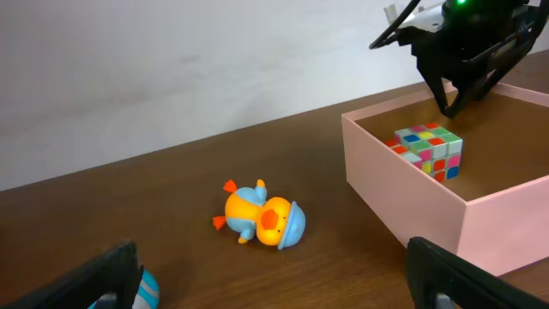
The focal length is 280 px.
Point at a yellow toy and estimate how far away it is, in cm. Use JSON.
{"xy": [271, 219], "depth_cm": 29.1}
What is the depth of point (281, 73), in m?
0.586
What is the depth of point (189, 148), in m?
0.590
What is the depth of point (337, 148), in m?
0.472
